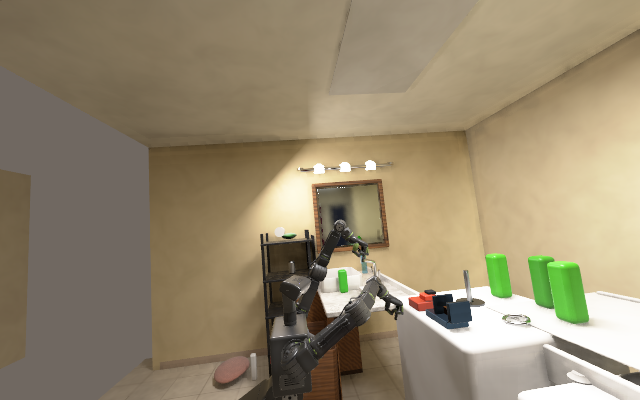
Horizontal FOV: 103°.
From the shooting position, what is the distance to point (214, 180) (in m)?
3.246

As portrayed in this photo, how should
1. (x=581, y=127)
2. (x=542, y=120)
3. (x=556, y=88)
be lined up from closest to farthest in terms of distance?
(x=581, y=127) → (x=556, y=88) → (x=542, y=120)

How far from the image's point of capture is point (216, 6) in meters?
1.329

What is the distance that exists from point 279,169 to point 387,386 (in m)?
2.583

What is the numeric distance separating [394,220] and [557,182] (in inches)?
65.38

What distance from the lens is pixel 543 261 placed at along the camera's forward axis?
1298mm

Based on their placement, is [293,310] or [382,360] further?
[382,360]

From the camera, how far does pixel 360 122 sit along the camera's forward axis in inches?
119.09

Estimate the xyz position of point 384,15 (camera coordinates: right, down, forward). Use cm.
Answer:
(36.9, -105.6, 146.0)

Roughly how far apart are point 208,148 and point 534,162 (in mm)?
3732

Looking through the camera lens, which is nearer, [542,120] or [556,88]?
[556,88]

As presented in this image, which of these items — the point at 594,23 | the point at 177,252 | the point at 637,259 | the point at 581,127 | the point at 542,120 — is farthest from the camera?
the point at 177,252

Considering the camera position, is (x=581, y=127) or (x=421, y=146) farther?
(x=421, y=146)

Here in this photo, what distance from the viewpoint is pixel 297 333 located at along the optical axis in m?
1.124

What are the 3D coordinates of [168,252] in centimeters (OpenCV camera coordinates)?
(-183.9, 63.7, 309.7)

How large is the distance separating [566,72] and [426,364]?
2.766 metres

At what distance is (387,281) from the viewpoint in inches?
98.70

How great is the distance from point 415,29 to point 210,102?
1.723 metres

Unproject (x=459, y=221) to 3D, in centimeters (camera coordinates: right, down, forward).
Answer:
(190.8, 29.4, 348.8)

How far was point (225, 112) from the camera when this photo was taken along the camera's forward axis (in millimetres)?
2480

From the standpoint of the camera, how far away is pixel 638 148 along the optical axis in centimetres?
185.5

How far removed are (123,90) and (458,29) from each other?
245.6cm

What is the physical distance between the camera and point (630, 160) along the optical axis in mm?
1904
